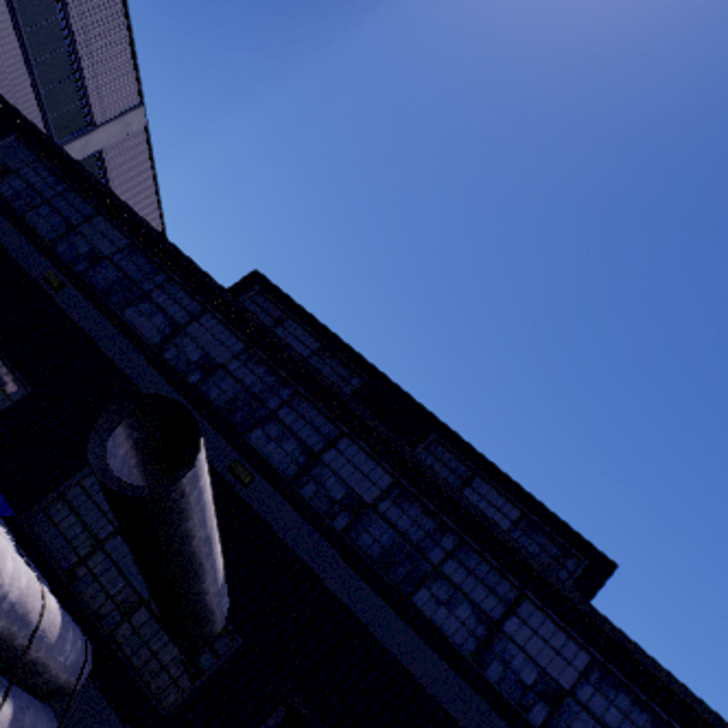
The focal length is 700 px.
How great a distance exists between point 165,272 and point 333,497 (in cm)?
613

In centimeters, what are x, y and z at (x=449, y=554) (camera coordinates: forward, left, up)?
(1185, -128, -308)

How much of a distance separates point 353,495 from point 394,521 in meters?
0.81

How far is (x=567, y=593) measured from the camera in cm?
1147

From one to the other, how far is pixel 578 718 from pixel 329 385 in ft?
20.8

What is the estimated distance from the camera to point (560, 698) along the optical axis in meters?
10.9

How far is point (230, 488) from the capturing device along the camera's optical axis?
466 inches

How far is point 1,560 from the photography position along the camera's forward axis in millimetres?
6349

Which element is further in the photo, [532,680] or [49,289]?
[49,289]

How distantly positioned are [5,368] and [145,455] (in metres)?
7.21

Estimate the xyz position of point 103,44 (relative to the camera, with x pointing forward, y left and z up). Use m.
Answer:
(24.36, 9.72, 11.85)

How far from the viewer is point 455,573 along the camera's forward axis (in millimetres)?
11686

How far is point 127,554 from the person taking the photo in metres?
11.1

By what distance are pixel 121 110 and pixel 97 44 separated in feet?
10.2

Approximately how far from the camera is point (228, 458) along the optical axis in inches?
478

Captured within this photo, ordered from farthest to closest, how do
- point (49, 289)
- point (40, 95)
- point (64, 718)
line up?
point (40, 95) → point (49, 289) → point (64, 718)

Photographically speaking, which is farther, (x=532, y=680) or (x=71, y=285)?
(x=71, y=285)

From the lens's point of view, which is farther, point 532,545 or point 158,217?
point 158,217

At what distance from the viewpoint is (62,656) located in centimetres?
855

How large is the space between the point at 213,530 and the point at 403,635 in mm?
4330

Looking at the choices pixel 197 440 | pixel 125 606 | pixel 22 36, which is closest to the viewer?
pixel 197 440

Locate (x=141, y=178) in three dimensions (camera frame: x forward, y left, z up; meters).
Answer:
(30.08, 10.16, 8.37)

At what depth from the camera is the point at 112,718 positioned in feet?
31.8
